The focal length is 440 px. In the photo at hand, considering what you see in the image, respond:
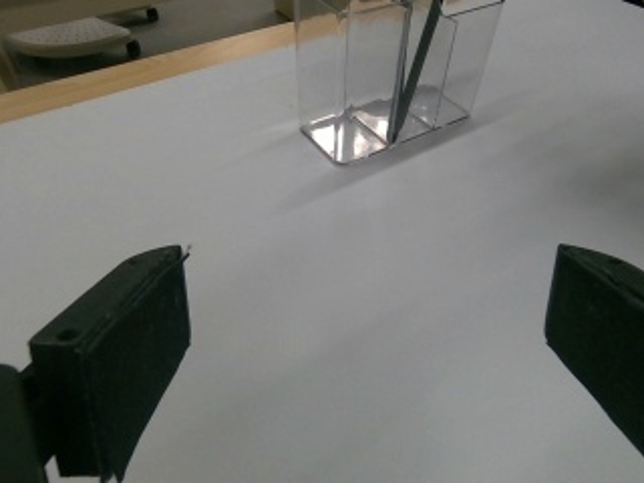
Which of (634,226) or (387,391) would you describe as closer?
(387,391)

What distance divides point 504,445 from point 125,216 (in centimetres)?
23.6

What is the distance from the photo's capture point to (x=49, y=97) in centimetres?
39.5

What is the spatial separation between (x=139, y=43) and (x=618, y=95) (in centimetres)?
183.5

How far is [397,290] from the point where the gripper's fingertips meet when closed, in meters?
0.122

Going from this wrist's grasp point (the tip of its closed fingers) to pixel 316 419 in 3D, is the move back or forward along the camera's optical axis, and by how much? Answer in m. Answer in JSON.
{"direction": "forward", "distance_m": 0.072}

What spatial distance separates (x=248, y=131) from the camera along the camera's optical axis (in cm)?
32.7

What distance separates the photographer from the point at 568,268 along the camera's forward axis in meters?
0.088

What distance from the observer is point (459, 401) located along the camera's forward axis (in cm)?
19.0

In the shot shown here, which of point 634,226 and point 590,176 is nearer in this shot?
point 634,226

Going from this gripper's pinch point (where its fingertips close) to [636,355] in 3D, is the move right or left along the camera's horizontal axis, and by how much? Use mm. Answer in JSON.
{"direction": "right", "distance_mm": 41}

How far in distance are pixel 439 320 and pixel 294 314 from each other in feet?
0.237

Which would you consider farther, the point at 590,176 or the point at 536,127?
the point at 536,127

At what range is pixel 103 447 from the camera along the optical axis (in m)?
0.064

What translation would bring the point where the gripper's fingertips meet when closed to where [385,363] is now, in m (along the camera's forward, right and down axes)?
(0.089, 0.019, 0.050)

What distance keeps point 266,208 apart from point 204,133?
9.7 centimetres

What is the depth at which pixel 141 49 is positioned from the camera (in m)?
1.715

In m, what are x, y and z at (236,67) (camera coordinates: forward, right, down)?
(0.394, -0.078, -0.158)

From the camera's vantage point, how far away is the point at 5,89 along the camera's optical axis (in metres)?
1.186

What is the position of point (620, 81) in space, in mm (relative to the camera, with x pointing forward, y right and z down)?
(381, 264, -141)

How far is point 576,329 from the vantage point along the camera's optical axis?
86mm

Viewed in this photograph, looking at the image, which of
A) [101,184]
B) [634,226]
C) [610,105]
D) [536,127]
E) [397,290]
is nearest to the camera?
[397,290]

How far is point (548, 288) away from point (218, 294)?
17.5cm

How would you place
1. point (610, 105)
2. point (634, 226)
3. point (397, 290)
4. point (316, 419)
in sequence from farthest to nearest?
1. point (610, 105)
2. point (634, 226)
3. point (397, 290)
4. point (316, 419)

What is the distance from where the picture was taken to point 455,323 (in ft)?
0.709

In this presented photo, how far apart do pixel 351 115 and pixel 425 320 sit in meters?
0.133

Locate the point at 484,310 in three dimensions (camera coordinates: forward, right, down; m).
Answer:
(0.221, 0.082, 0.035)
